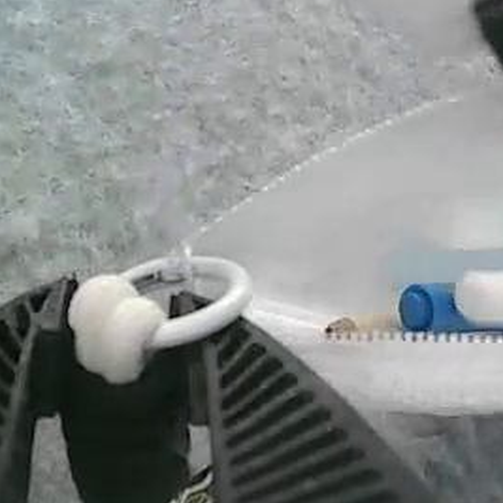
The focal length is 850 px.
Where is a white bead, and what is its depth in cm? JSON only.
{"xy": [115, 328], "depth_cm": 11.4}
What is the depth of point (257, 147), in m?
0.351
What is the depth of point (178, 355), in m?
0.117
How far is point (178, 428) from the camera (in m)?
0.119
